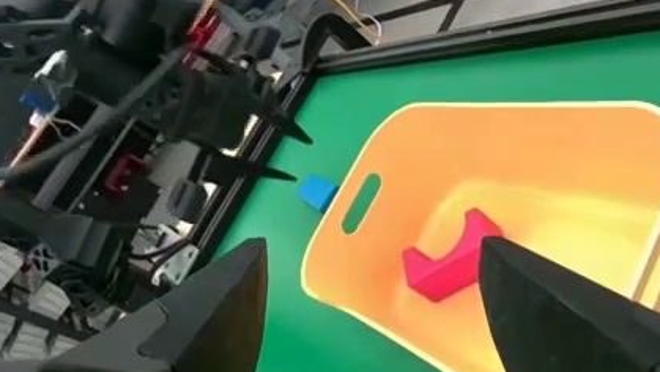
> How far back from the lens is the surface at column 323, row 316? In mm, please.
About 419 millimetres.
> How far back from the lens is the surface at column 622, row 275? In mm, please.
About 259 millimetres.
> How far back from the lens is the surface at column 517, row 213? In mm, please.
About 325 millimetres.
> How far back from the lens is the surface at column 355, row 183? In mm, please.
About 351 millimetres.
